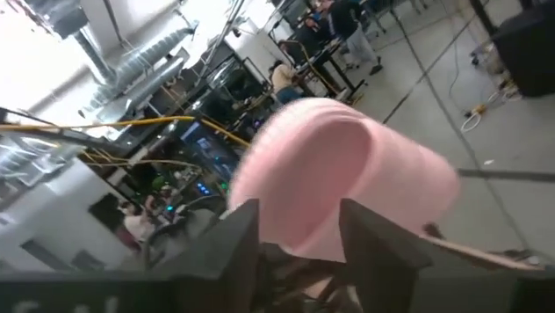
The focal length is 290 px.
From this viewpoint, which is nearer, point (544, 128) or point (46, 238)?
point (544, 128)

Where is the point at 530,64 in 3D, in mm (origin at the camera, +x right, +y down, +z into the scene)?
(1710, -619, 1916)

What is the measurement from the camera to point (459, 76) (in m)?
3.011

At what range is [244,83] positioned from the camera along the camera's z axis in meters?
5.469

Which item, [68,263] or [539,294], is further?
[68,263]

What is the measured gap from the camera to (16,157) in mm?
3806

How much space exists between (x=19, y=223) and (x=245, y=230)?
586.7 centimetres

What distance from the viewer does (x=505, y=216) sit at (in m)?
1.575

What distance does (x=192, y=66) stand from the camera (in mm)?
5339

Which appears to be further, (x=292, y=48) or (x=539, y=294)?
(x=292, y=48)

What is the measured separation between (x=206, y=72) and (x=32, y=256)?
13.606 ft

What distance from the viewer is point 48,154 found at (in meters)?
4.164

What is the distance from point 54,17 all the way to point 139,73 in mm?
2451

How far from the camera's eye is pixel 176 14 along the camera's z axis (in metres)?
4.711

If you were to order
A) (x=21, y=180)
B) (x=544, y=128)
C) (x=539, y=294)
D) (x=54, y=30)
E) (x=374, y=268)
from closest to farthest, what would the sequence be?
(x=539, y=294)
(x=374, y=268)
(x=544, y=128)
(x=54, y=30)
(x=21, y=180)

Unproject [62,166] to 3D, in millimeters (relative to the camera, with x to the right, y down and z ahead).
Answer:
(-3477, 163, 4547)

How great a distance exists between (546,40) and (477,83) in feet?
3.092

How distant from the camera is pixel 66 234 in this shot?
15.089ft

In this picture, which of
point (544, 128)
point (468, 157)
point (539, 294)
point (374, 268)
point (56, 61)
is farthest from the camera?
point (56, 61)

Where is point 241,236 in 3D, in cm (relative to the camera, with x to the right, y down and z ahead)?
(-0.9, 2.1, 7.4)

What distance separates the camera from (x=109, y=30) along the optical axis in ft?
12.788

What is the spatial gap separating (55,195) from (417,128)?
5.315 metres

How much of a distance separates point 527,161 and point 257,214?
225.0 centimetres
